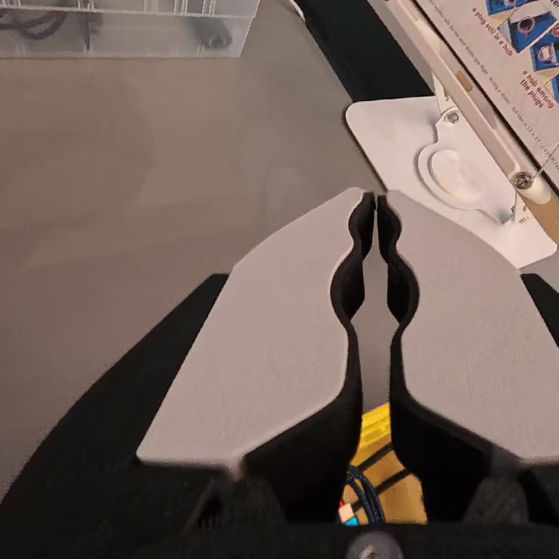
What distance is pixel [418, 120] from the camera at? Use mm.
501
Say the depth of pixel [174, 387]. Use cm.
8.1
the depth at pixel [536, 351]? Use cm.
7.4
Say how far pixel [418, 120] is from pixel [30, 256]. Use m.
0.373
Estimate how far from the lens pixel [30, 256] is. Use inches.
13.8
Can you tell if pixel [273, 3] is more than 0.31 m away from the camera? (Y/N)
Y
